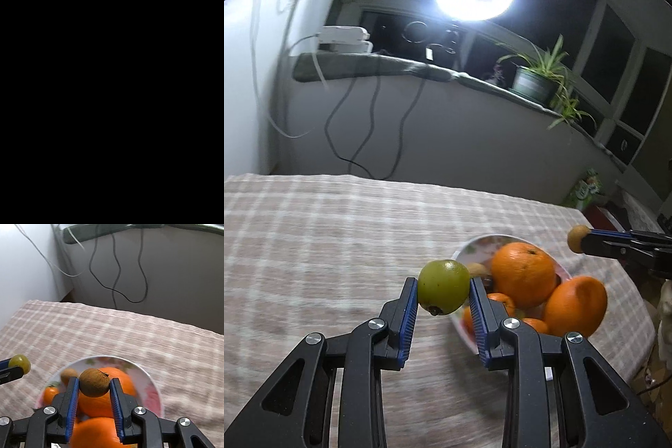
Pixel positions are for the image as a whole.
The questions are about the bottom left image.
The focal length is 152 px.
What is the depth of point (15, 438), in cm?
6.2
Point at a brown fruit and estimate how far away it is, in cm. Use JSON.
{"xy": [94, 382], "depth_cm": 12.2}
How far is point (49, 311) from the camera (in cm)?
43.3
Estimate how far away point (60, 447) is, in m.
0.17
